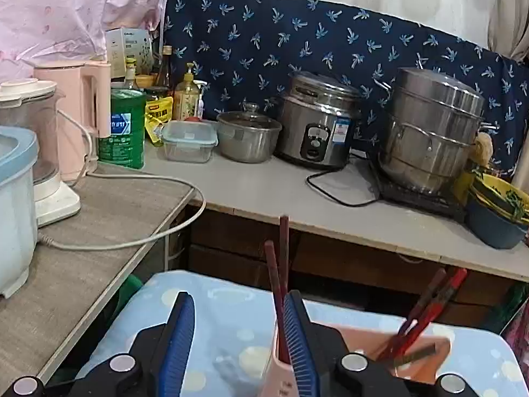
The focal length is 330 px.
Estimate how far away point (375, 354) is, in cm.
29.4
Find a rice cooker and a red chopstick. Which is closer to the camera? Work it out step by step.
Rice cooker: pixel (319, 116), depth ≈ 87.1 cm
Red chopstick: pixel (277, 285), depth ≈ 27.7 cm
Comparison: 27.7 < 87.1
Closer: red chopstick
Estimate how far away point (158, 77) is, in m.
1.029
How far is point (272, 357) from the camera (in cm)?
25.2
